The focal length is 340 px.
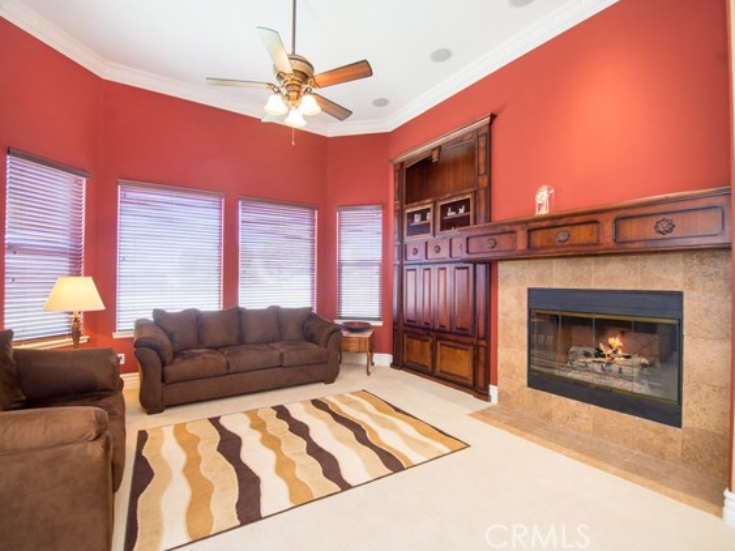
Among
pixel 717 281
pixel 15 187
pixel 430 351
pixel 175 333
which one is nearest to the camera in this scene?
pixel 717 281

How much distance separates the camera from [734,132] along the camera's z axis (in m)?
2.01

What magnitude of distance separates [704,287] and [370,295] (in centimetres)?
370

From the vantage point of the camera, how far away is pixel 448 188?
15.3 feet

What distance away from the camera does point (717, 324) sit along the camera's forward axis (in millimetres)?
2449

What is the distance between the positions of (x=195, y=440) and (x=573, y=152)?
4.10m

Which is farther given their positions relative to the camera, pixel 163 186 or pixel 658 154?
pixel 163 186

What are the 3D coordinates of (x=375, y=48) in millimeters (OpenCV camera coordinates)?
(71, -2435, 3724)

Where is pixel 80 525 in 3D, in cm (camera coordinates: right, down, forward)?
(-118, 103, 135)

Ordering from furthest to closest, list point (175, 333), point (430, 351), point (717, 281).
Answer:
point (430, 351) > point (175, 333) > point (717, 281)

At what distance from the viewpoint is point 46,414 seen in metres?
1.39

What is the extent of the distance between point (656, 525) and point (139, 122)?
19.2ft

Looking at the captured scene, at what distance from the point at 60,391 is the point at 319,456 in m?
1.90

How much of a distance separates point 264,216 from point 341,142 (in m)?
1.74

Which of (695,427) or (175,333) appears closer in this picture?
(695,427)

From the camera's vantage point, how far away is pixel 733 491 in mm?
2027

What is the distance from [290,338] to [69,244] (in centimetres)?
269

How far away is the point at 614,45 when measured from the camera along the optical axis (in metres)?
2.98

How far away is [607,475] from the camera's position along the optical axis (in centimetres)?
245

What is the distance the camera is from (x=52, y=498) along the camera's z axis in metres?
1.30

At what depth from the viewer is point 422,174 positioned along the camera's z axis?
199 inches

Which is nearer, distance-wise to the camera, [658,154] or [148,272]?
[658,154]

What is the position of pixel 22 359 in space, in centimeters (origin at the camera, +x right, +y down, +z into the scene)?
(-243, 59, 228)
